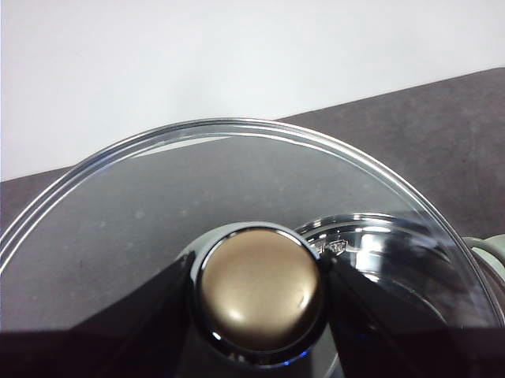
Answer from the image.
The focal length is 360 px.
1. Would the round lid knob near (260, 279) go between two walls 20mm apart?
no
